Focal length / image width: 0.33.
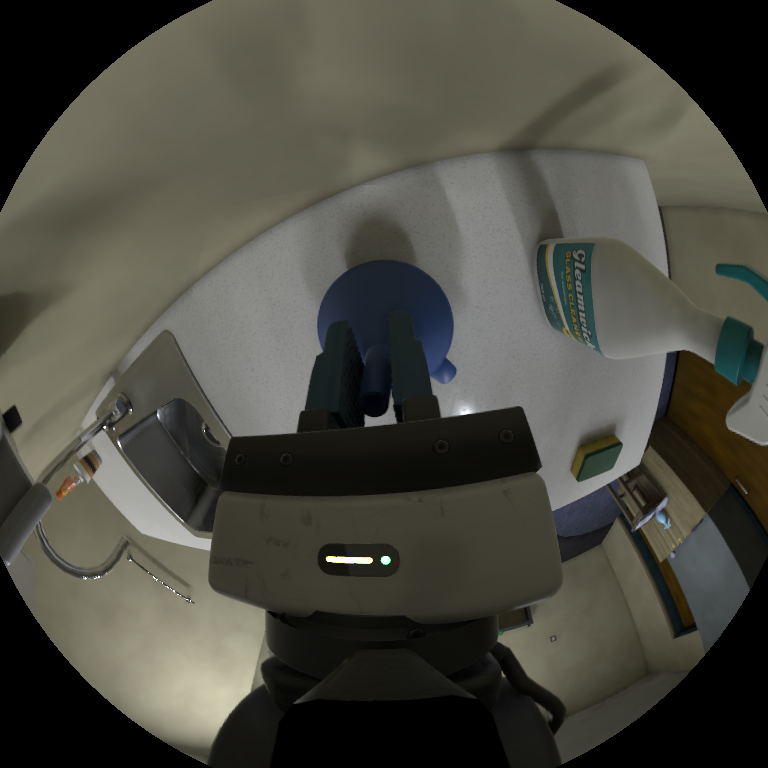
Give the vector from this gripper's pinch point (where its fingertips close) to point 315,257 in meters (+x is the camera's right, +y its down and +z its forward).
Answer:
(-0.066, -0.109, 0.102)

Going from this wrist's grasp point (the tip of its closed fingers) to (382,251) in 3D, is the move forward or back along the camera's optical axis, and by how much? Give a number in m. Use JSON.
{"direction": "forward", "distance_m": 0.098}

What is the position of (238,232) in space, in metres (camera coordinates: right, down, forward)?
(-0.136, -0.142, 0.181)

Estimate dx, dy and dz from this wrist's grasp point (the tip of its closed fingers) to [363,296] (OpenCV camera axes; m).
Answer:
(-0.009, -0.039, 0.034)

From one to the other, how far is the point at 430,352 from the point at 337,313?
0.073m

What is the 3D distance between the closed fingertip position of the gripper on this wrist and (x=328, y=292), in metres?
0.090

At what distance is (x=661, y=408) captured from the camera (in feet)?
4.302

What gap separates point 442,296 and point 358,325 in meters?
0.077

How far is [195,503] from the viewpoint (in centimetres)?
59.9

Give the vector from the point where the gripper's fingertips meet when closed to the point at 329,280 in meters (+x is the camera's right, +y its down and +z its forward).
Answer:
(-0.052, -0.086, 0.113)

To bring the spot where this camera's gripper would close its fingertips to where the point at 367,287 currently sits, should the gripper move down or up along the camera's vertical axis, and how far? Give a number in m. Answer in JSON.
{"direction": "up", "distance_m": 0.047}

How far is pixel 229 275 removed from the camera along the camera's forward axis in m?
0.238

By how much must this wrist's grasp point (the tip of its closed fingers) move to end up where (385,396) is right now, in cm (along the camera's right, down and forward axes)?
(0.5, 2.5, -3.2)

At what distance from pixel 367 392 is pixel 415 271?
0.125 metres

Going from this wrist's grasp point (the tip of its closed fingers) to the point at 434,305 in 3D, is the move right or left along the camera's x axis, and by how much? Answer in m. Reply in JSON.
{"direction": "right", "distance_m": 0.042}

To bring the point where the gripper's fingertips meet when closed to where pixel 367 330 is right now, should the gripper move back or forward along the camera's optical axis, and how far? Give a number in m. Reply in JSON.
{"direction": "forward", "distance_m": 0.020}

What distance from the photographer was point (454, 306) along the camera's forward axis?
24.9cm

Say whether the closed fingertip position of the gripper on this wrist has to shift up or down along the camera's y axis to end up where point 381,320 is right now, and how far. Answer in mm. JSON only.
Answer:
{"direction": "up", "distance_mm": 18}

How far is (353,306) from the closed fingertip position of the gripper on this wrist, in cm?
5.0

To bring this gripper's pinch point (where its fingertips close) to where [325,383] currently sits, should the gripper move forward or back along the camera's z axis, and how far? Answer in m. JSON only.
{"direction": "back", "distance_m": 0.039}
